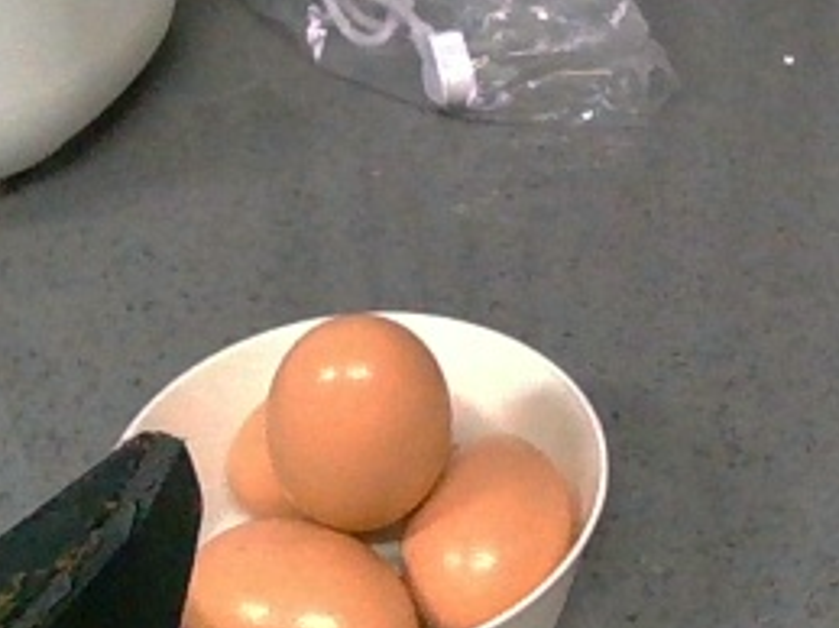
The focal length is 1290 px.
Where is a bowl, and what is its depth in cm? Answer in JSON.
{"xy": [510, 390], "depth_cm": 34.8}
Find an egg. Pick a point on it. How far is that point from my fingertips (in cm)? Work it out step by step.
Where the fingertips would meet: pixel (696, 476), depth ≈ 10.0 cm
Egg: pixel (357, 396), depth ≈ 29.1 cm
Forward = object depth - fingertip depth = 29.1 - 10.0 = 19.1 cm
Right of the fingertips ≈ -6.1 cm
Down from the fingertips ≈ 2.5 cm
Distance = √(forward² + right² + down²) = √(19.1² + (-6.1)² + 2.5²) = 20.2 cm
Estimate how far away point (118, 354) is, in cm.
41.3
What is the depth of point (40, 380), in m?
0.401
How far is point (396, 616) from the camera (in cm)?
28.2
